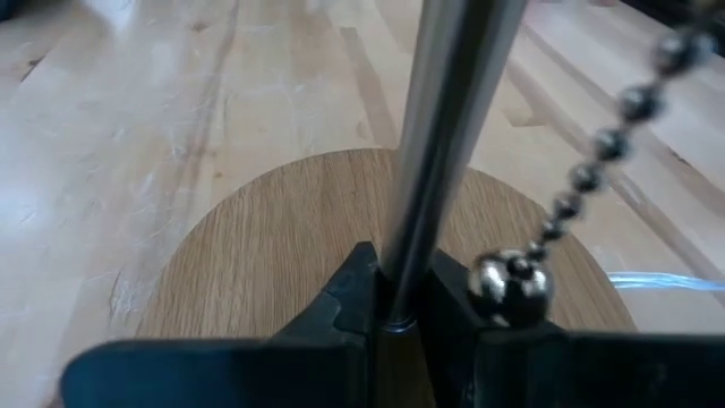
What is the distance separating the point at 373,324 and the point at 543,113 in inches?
8.92

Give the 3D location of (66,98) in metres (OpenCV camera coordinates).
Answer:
(-0.200, -0.072, 0.240)

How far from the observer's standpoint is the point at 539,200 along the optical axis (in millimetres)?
186

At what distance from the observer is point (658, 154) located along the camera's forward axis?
0.217m

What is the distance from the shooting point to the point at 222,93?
25.0cm

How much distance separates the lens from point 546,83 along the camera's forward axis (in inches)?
10.86

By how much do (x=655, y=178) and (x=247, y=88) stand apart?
0.857ft

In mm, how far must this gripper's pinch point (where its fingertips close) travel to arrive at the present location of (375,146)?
115

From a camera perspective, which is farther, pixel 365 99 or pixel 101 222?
pixel 365 99

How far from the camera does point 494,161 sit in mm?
207

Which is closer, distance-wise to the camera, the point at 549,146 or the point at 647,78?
the point at 549,146

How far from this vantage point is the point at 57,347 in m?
0.127

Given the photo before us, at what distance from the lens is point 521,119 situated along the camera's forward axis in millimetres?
239

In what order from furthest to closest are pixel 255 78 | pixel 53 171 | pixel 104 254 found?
pixel 255 78 > pixel 53 171 > pixel 104 254

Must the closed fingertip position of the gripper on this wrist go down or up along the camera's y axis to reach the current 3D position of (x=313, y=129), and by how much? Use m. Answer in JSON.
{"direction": "up", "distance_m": 0.065}

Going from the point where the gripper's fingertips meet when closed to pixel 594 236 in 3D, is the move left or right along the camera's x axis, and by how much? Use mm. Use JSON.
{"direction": "right", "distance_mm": 99}

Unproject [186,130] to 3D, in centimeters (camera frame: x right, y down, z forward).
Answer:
(-10.8, -4.5, 21.8)

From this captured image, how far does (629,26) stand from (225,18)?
405 mm

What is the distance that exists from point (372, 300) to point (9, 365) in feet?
0.451

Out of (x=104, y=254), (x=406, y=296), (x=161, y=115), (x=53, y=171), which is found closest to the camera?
(x=406, y=296)

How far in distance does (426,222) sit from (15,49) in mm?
383

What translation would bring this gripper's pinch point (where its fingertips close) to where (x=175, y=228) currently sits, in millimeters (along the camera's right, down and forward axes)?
(-98, -8, 57)

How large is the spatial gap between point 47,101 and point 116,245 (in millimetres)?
155

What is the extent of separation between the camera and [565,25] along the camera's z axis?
0.362 m

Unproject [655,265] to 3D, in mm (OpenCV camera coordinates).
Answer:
(130, 27, 159)

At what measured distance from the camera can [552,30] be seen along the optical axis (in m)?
0.354

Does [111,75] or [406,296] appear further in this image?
[111,75]
